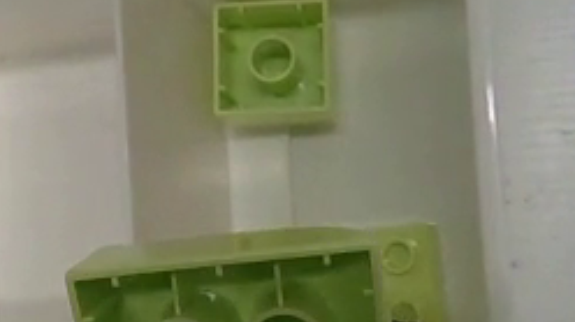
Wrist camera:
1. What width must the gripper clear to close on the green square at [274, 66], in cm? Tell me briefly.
Maybe 3.2 centimetres.
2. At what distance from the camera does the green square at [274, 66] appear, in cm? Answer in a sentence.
That's 25.6 centimetres.
